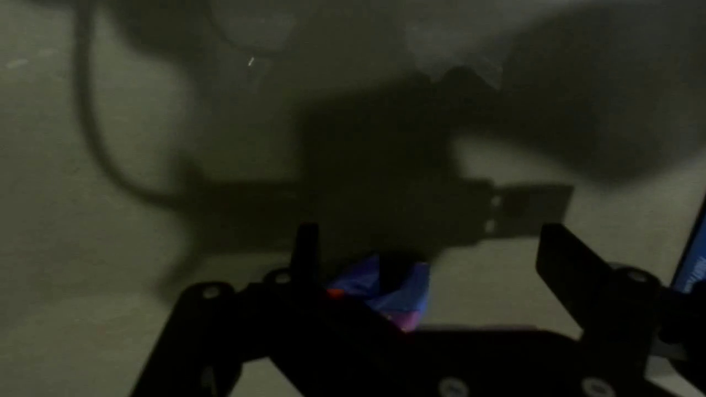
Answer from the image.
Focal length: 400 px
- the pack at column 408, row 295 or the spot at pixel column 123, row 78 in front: the spot at pixel column 123, row 78
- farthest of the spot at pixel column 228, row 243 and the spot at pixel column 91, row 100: the spot at pixel column 228, row 243
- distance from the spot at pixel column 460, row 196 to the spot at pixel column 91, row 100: 0.148 m
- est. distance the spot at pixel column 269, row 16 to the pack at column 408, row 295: 0.123 m
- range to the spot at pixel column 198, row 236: 0.178 m
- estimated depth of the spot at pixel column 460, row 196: 0.179 m
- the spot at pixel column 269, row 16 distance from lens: 0.135 m
